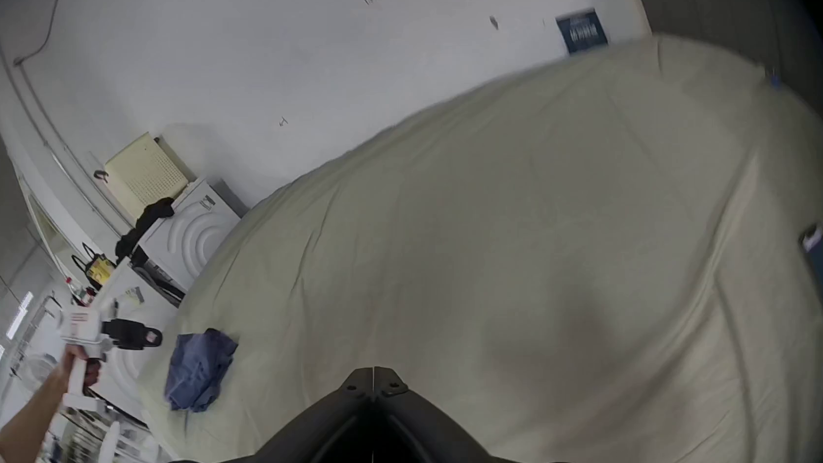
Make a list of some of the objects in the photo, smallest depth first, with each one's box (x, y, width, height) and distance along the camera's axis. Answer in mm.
blue cloth: [165, 329, 72, 83], 437 mm
black cloth: [115, 197, 59, 68], 1118 mm
white washing machine: [138, 180, 101, 113], 1169 mm
beige box: [104, 133, 84, 90], 1190 mm

